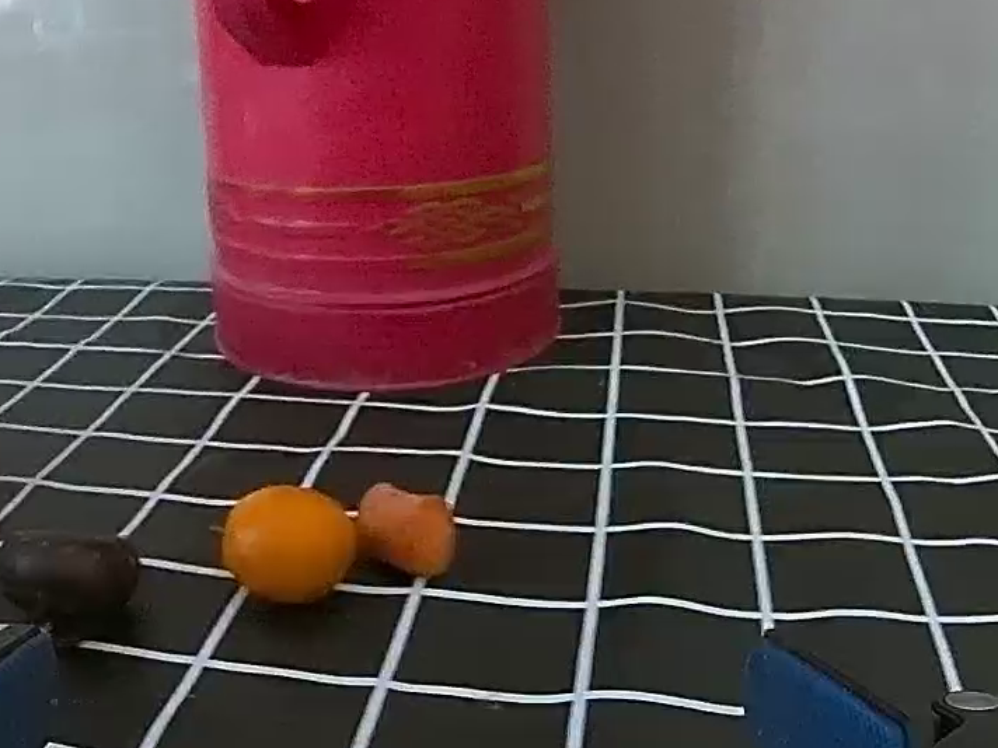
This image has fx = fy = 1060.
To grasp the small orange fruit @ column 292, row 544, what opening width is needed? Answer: 34 millimeters, roughly.
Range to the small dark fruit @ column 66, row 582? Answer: Around 246 millimeters.
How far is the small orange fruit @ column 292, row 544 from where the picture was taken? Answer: The camera is 259 millimeters from the small orange fruit @ column 292, row 544.
